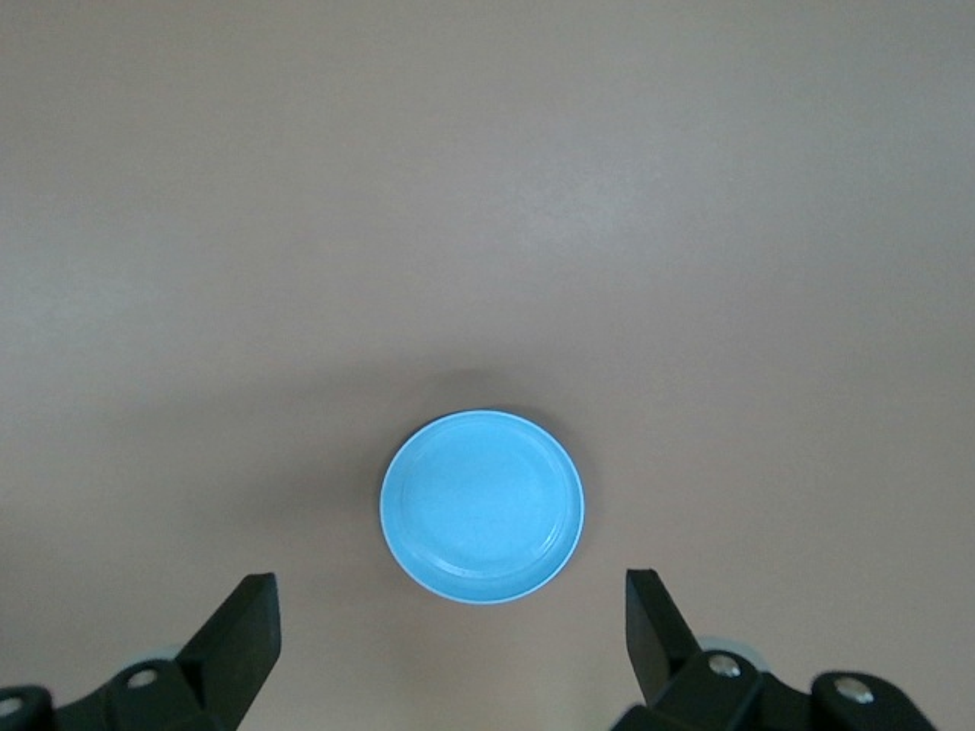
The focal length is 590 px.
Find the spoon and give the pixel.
Not visible
Q: how far are the fingertips from the blue plate? [mm]
434
